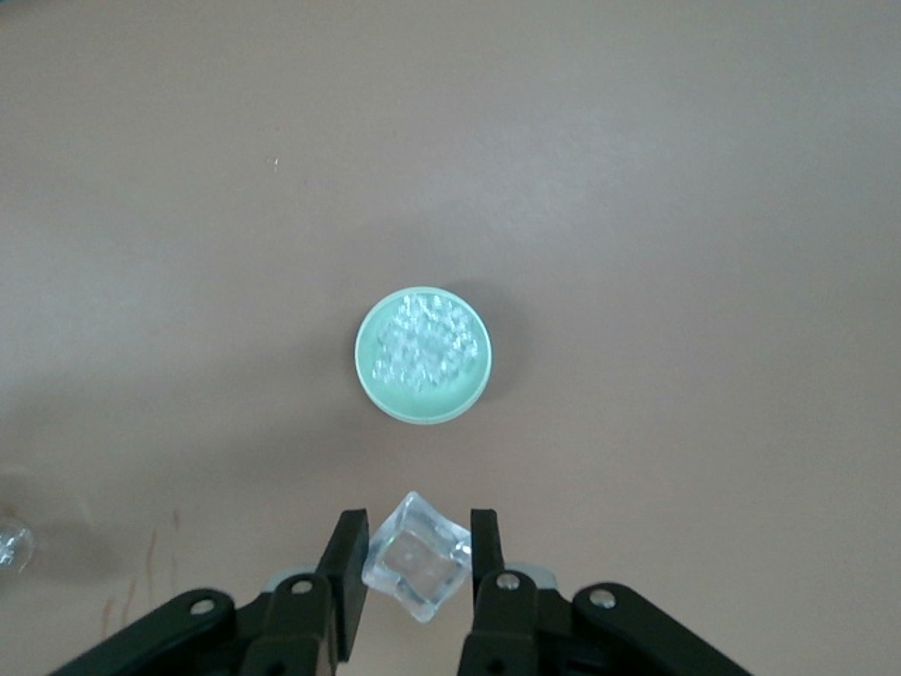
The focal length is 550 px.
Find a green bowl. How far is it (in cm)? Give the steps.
Pixel: (437, 404)
Opposite edges: (355, 356), (490, 356)
Apparent size = 490 − 355 = 135 px
True size ≈ 13.5 cm
Depth = focal length × true size / apparent size = 550 × 13.5 / 135 = 55.0 cm
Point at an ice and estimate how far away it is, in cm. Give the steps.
Pixel: (420, 552)
Opposite edges: (379, 529), (457, 587)
Apparent size = √((457 − 379)² + (587 − 529)²) = 97 px
True size ≈ 3.1 cm
Depth = focal length × true size / apparent size = 550 × 3.1 / 97 = 17.6 cm
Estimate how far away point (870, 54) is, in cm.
52.7
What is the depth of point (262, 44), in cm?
53.8
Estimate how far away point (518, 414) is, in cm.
59.5
